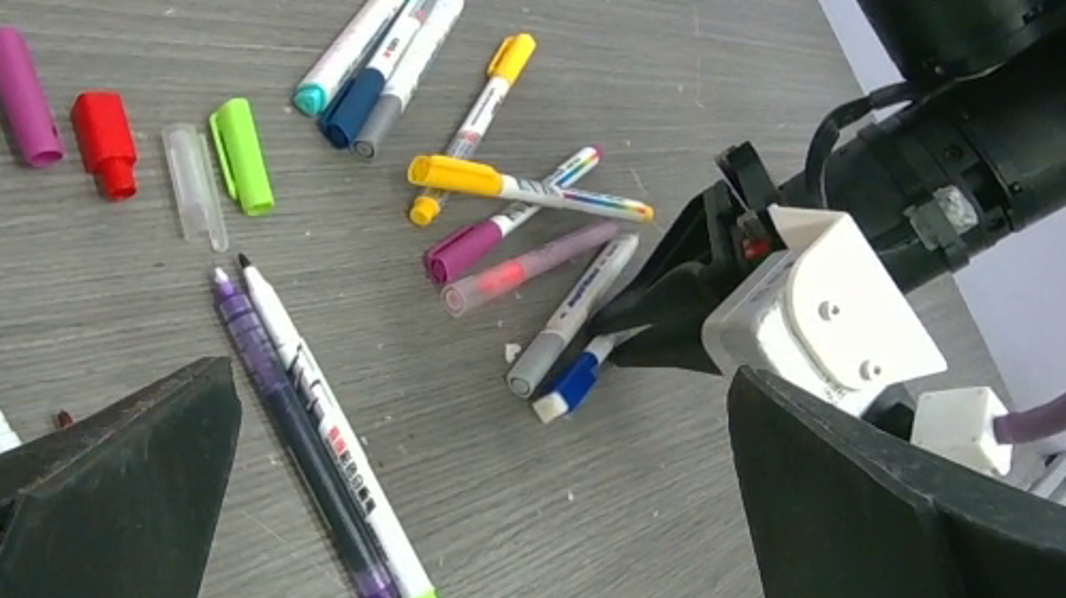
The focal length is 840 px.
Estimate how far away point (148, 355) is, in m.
0.252
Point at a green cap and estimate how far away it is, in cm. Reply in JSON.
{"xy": [229, 124], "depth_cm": 29.2}
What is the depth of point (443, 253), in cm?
33.1
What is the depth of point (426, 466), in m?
0.299
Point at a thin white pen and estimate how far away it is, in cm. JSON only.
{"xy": [334, 428], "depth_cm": 27.2}
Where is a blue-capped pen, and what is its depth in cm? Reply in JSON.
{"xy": [349, 114], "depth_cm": 32.8}
